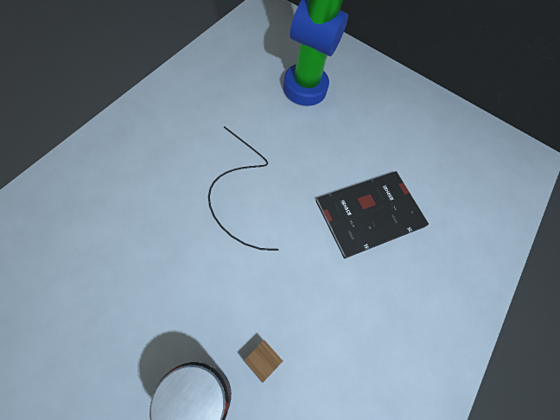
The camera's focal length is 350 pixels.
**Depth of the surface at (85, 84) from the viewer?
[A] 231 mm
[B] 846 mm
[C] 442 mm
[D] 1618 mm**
D

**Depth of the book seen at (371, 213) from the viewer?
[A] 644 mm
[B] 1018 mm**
A

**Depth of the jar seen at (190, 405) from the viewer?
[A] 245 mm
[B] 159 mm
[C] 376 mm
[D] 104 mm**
C

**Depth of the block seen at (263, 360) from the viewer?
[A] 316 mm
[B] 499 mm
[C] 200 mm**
B

